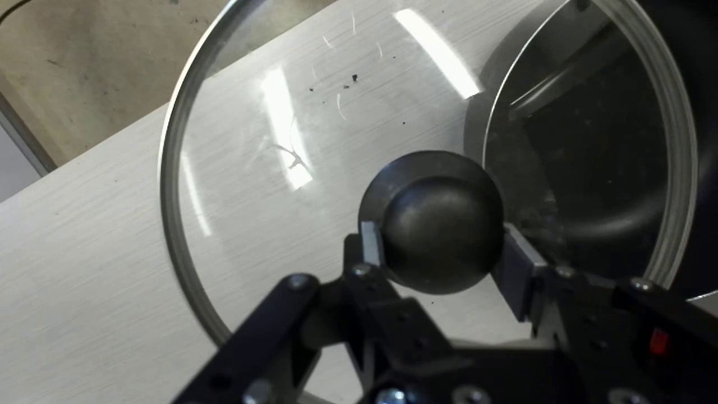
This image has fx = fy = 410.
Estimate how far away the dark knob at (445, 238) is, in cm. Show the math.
True size ≈ 5.7 cm
Endpoints: (403, 156), (470, 286)
Size in the image = √((470 − 403)² + (286 − 156)²) = 146 px
Distance from the camera = focal length × true size ÷ size in the image = 410 × 5.7 ÷ 146 = 16.0 cm
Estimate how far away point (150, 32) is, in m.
1.273
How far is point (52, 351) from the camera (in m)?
0.500
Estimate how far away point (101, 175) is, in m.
0.419
